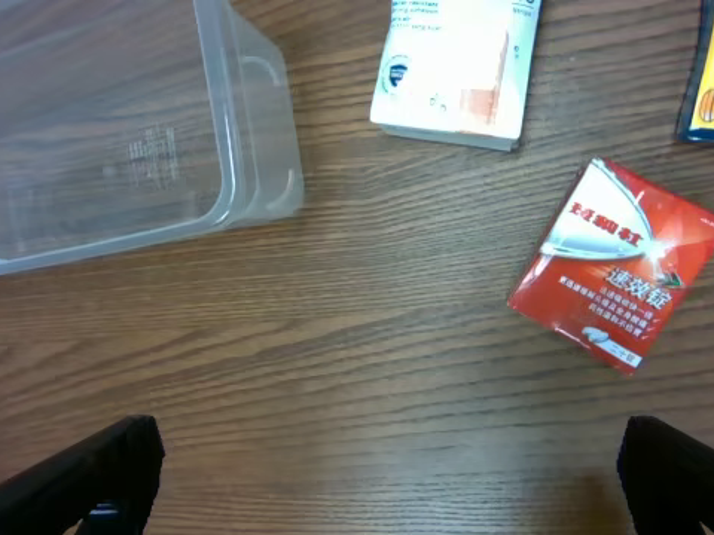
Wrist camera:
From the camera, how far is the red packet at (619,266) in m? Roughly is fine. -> The red packet at (619,266) sits about 0.23 metres away.
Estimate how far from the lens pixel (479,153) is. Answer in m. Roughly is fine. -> 0.28 metres from the camera.
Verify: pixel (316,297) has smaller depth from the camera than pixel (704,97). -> No
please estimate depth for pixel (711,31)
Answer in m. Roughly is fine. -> 0.21 metres from the camera.
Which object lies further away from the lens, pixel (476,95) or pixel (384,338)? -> Pixel (384,338) is more distant.
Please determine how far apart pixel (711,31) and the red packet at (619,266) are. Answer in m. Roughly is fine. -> It's about 0.11 metres.
